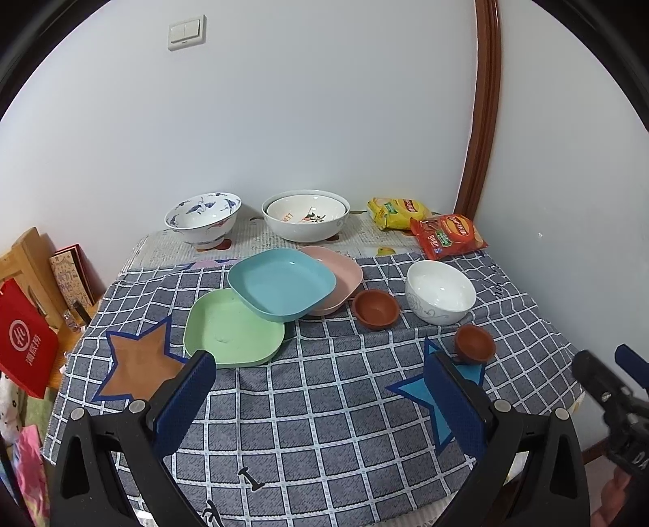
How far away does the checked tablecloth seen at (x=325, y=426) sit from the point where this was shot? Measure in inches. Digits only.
9.9
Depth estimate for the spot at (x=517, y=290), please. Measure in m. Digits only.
0.419
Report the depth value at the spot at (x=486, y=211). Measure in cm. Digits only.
63.9
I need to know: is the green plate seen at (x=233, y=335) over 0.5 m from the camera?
no
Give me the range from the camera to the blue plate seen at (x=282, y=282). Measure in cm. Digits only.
38.5
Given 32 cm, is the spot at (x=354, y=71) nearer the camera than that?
no
